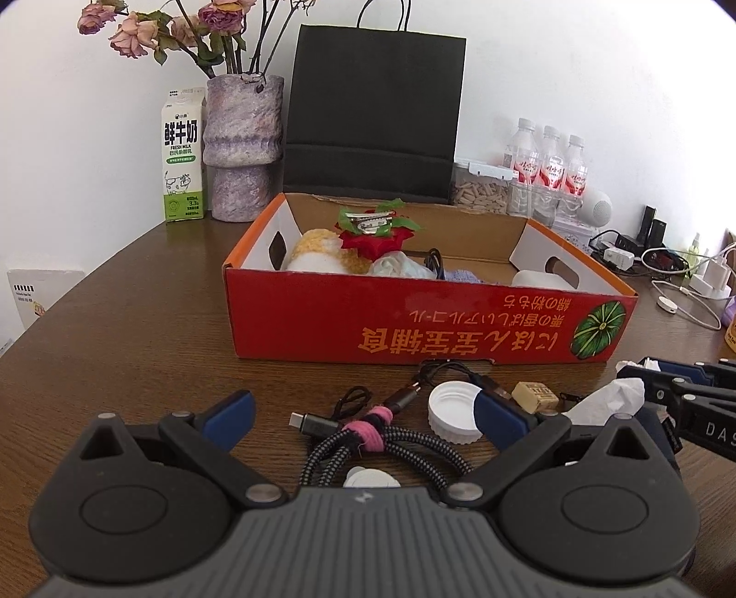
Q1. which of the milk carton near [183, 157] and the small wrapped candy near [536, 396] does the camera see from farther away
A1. milk carton

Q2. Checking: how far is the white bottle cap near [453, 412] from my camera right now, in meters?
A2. 0.185

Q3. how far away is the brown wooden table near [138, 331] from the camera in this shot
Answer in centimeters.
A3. 24.5

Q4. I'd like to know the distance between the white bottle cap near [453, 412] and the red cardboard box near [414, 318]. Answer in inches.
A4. 2.6

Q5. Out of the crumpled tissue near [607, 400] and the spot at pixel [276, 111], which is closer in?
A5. crumpled tissue near [607, 400]

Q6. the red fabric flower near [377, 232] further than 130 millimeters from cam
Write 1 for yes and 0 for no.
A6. 1

